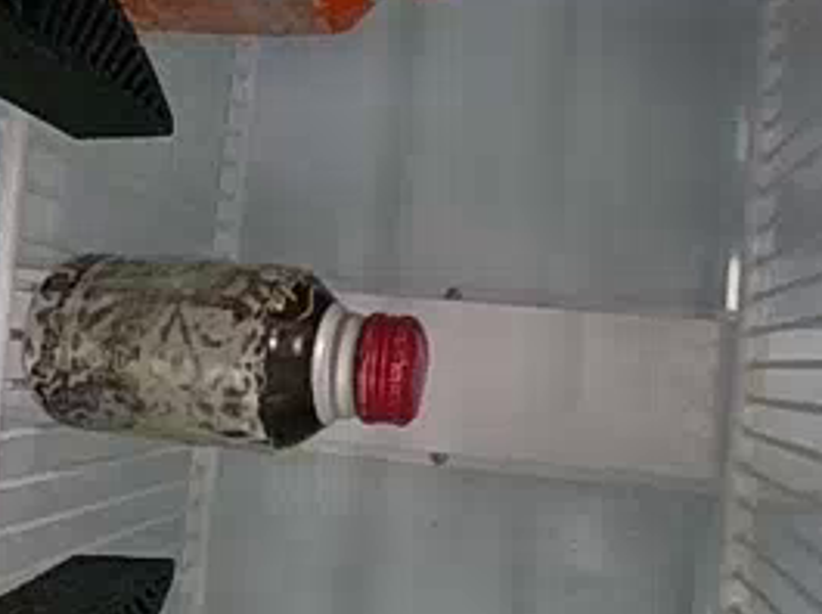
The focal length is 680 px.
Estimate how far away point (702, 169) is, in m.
0.356
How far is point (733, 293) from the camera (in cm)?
34.6
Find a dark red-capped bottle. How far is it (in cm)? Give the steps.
Pixel: (156, 348)
Opposite edges: (26, 337), (425, 367)
Size in the image = √((425 − 26)² + (367 − 337)²) = 400 px
Actual size ≈ 12.9 cm
Distance = focal length × actual size / size in the image = 680 × 12.9 / 400 = 21.9 cm
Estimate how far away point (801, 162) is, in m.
0.286
